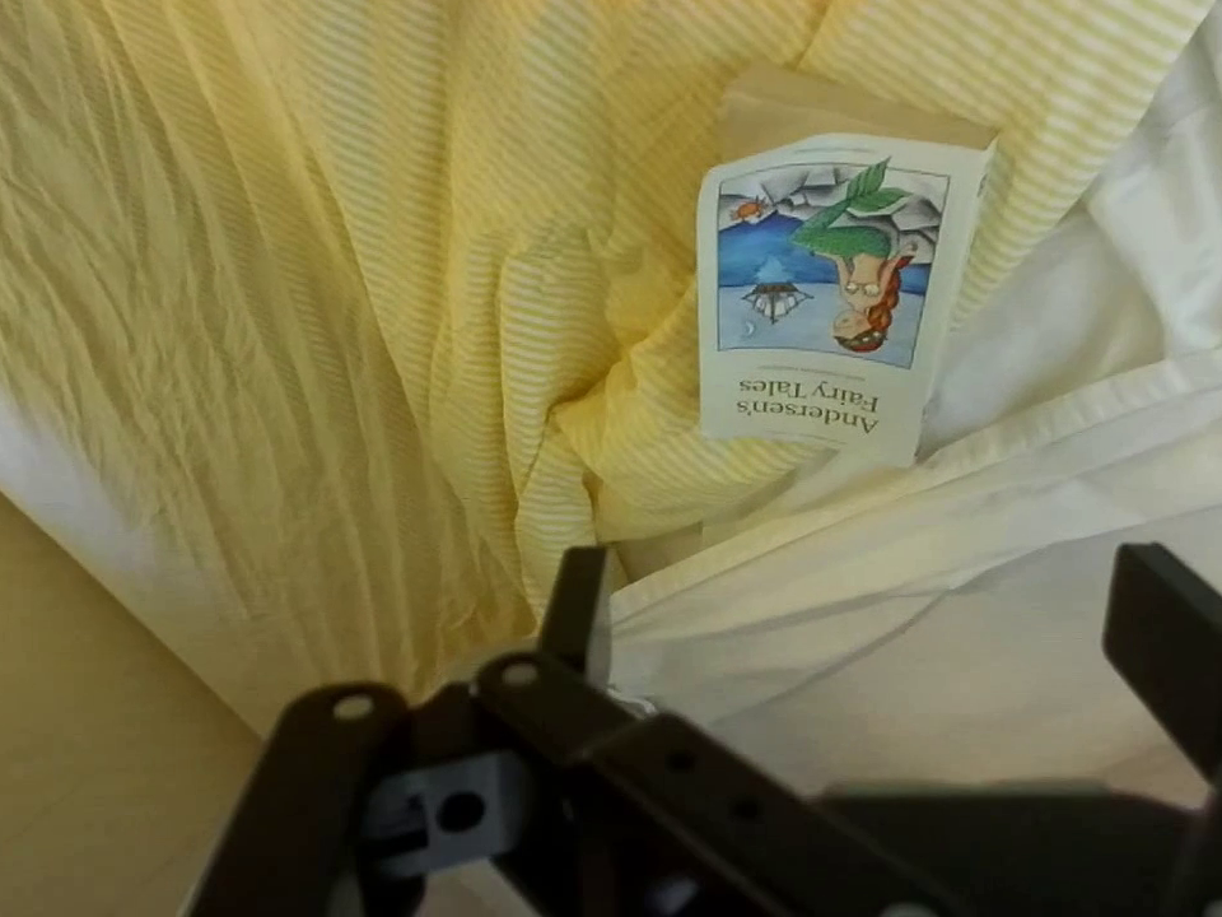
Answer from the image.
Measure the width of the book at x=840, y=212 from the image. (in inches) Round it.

Approximately 5 in

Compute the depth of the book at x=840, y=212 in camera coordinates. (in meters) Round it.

Approximately 0.43 m

